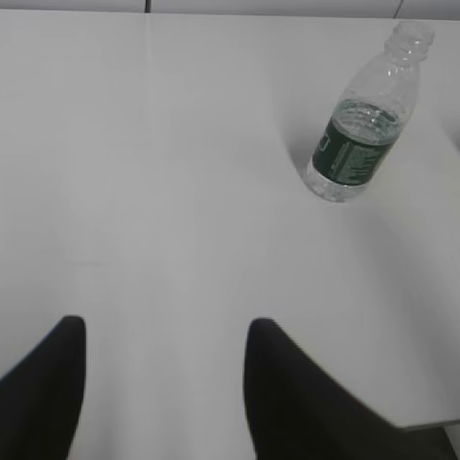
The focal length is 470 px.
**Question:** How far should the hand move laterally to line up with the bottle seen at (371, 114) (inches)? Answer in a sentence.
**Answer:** The off-center distance of the bottle seen at (371, 114) from the gripper centerline is 6.9 in right.

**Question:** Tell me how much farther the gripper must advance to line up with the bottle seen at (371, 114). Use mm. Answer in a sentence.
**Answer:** The remaining forward travel before the fingers are even with the bottle seen at (371, 114) is 309 mm.

